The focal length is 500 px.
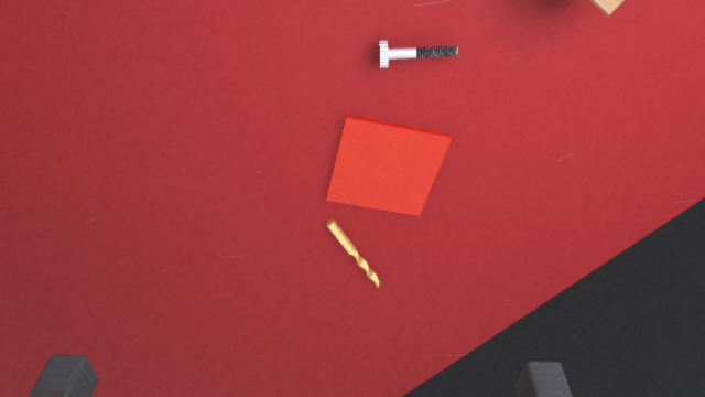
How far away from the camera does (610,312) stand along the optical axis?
67.3cm

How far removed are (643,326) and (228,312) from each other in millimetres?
518

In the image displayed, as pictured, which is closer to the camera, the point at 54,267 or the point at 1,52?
the point at 1,52

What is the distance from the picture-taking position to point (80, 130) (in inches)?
12.17

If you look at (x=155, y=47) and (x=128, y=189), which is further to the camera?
(x=128, y=189)

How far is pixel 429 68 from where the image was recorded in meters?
0.282

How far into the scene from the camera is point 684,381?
559 millimetres

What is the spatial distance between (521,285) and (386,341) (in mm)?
133

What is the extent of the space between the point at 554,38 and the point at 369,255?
0.197 metres

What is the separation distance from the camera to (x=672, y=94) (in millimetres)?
293

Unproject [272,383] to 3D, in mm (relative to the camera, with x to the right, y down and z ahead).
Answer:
(-81, 187, 503)

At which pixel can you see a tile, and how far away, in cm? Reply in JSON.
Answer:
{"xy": [386, 165], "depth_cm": 32.2}

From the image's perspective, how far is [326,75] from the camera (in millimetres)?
285

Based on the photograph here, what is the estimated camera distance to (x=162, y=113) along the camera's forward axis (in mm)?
301

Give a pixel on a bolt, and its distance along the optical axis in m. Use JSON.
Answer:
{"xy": [412, 52], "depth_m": 0.266}

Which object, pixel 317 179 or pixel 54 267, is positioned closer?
pixel 317 179

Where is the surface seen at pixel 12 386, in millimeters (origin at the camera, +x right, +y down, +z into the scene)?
(-348, 192, 507)

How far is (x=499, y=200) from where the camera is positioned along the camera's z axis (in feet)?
1.134

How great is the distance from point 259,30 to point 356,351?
31.1 centimetres
